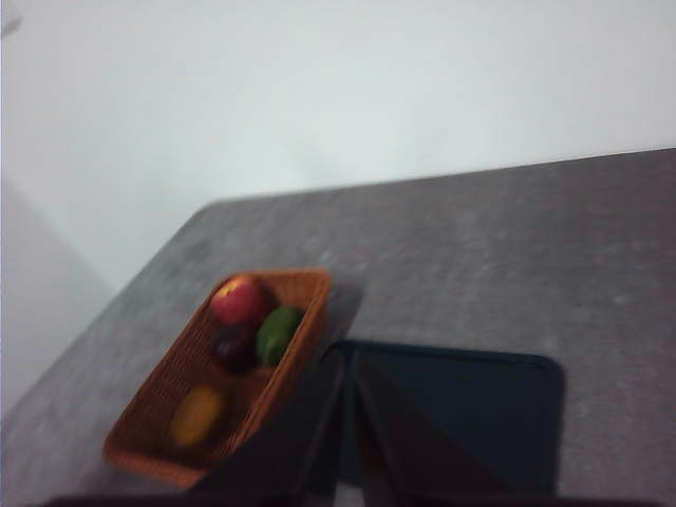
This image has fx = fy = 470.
- How far ahead along the tool axis is the flat black tray located at 465,406 from the TCP in inches?
- 11.0 inches.
- Test item: indicate whether the flat black tray located at 465,406 is located left or right of the gripper.
- Right.
- need the TCP aimed at the flat black tray located at 465,406, camera frame up or down?
- Down.
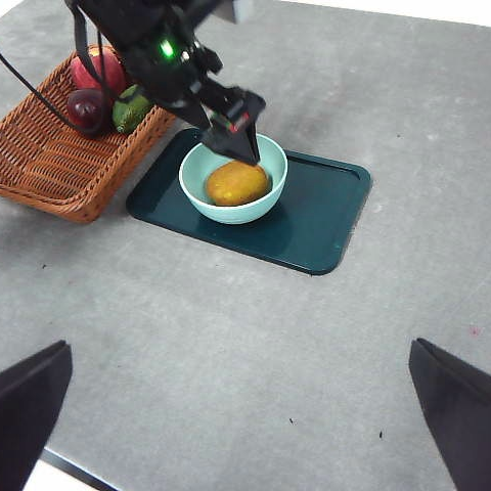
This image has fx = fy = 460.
- How far ahead along the tool axis is the golden-brown fruit located at 238,184 from the TCP in inches?
- 15.4 inches.
- Test item: indicate whether the dark teal plate located at 315,219 is located left or right of the gripper.
- Right.
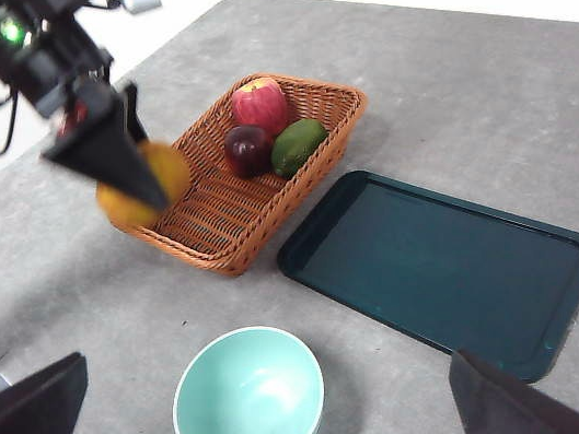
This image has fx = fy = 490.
- How far ahead along the tool axis is the dark flat tray located at 438,270 from the TCP in inches?
- 12.8 inches.
- Test item: indicate whether the dark flat tray located at 438,270 is located left or right of the gripper.
- Right.
